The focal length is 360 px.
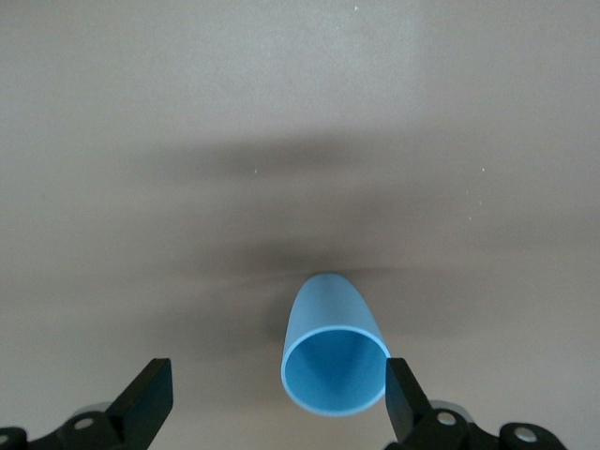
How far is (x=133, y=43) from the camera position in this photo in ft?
0.852

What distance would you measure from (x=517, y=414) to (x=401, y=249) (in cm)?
25.7

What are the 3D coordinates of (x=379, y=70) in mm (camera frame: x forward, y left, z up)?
(271, -57, 119)

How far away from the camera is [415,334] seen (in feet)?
1.186

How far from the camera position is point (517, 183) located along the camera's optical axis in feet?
1.004

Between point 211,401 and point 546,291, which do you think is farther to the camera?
point 211,401

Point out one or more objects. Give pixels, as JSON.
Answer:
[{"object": "cup", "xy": [332, 352]}]

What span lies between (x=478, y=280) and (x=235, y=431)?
1.007ft

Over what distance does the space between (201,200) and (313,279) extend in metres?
0.120

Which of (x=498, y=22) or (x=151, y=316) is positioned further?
(x=151, y=316)

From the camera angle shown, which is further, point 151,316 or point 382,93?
point 151,316

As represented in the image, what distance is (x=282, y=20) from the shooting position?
0.842ft

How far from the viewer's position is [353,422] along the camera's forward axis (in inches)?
15.86

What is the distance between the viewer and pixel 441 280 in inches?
13.37

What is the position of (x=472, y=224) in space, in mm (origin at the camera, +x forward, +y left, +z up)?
(319, -149, 4)

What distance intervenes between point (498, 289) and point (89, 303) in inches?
15.25

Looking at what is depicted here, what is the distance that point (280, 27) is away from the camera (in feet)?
0.847

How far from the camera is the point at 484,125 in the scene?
0.287 metres
